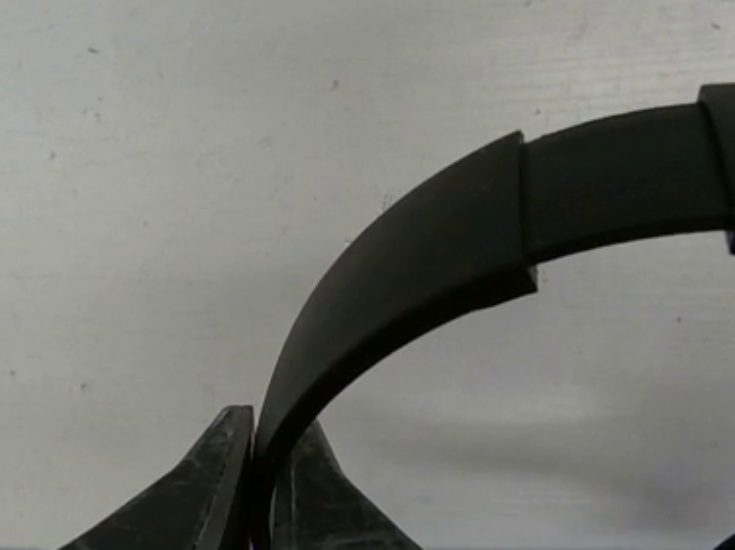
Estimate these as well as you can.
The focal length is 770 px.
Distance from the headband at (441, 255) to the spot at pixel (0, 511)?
30.6 cm or so.
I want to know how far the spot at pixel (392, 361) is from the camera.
28.2 cm or so.
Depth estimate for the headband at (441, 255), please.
The camera is 8.8 cm from the headband at (441, 255).
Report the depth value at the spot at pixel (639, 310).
The camera is 26.5 cm from the spot at pixel (639, 310).
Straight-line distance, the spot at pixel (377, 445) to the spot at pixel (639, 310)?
Roughly 10.3 cm.
